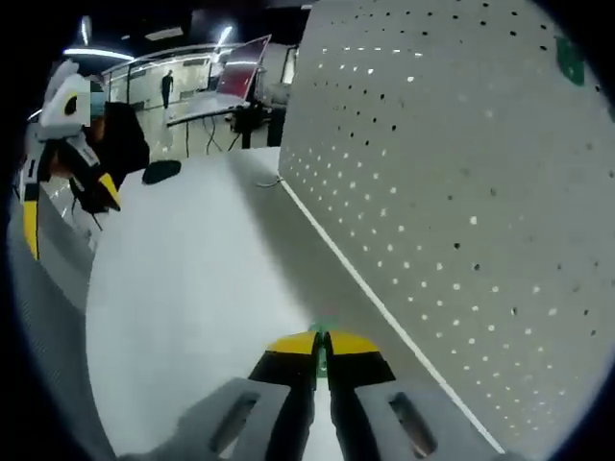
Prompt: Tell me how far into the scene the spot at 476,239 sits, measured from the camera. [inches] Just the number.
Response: 4.7

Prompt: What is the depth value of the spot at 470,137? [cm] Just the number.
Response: 10.1

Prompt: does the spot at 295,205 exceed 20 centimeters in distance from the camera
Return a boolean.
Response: True

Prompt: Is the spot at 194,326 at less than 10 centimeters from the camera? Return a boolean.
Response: False

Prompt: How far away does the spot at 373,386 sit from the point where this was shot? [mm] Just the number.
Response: 53

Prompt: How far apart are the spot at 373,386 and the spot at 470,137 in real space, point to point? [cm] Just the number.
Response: 15.6

